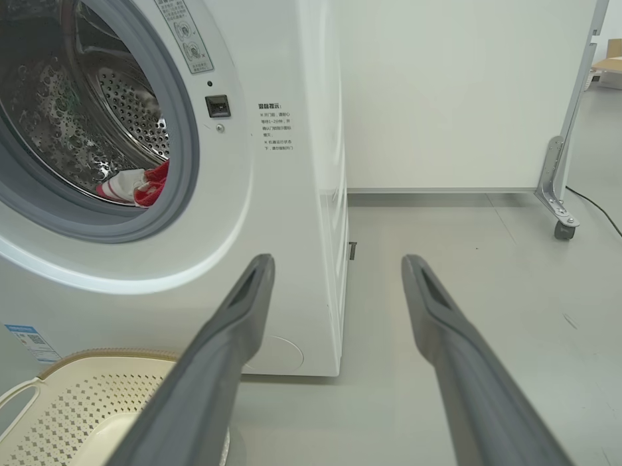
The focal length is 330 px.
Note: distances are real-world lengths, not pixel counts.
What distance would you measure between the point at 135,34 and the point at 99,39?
47.9 centimetres

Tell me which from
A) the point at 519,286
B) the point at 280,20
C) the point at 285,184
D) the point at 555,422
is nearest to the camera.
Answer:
the point at 280,20

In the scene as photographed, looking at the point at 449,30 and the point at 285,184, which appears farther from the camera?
the point at 449,30

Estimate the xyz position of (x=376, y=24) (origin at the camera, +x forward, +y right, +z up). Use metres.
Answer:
(0.746, 0.145, 0.466)

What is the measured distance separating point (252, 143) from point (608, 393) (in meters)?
0.622

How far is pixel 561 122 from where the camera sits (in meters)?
0.785

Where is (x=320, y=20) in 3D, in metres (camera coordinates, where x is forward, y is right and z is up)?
(0.372, 0.010, 0.235)

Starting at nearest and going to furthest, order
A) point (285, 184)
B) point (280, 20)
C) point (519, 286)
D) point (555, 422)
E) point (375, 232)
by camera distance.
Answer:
point (280, 20) < point (285, 184) < point (555, 422) < point (519, 286) < point (375, 232)

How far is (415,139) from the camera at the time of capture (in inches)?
33.67

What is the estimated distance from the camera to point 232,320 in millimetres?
79

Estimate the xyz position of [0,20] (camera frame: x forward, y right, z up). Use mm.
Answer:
(386, -363, 249)

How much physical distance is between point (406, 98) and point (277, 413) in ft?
2.470

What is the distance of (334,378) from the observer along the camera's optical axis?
1.724 feet

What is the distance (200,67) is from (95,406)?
0.502m

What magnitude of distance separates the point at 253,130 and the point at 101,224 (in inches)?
9.69

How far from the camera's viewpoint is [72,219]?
41.8 centimetres

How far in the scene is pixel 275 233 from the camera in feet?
1.205

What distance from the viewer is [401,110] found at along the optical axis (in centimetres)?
82.5

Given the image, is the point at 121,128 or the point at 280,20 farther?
the point at 121,128

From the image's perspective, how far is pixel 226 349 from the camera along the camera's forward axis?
7.1cm

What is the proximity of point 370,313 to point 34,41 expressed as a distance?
30.30 inches

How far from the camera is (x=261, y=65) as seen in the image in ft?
0.928
